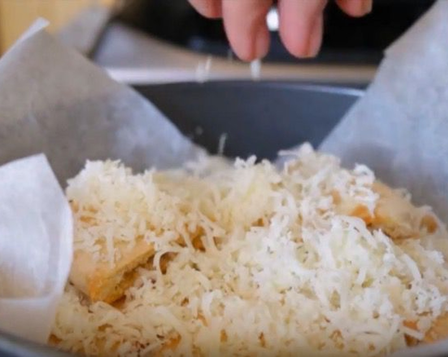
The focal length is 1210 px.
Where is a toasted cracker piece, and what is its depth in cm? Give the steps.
Pixel: (389, 213)
Opposite edges: (333, 197), (436, 227)
Apparent span = sqrt((436 - 333)^2 + (227 - 197)^2) = 107 px
Actual span ≈ 4.8 cm
Distance from the camera = focal length * actual span / apparent span = 1210 * 4.8 / 107 = 54.3 cm
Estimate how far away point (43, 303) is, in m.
0.494
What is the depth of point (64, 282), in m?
0.506
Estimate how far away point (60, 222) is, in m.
0.525
